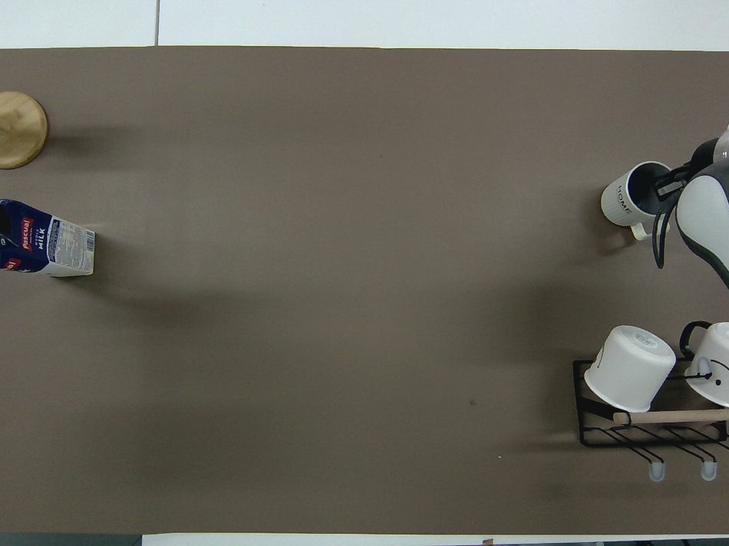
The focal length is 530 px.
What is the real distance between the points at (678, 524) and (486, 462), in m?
0.309
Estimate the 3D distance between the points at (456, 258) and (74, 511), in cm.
71.5
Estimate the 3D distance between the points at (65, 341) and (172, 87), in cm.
45.3
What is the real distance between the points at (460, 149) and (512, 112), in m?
0.110
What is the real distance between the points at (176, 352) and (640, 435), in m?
0.745
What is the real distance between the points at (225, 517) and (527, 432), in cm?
48.9
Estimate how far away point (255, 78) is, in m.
0.890
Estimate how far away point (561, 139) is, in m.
0.880
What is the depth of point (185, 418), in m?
0.831
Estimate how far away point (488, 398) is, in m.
0.837
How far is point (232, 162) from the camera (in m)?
0.878
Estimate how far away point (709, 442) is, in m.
0.820
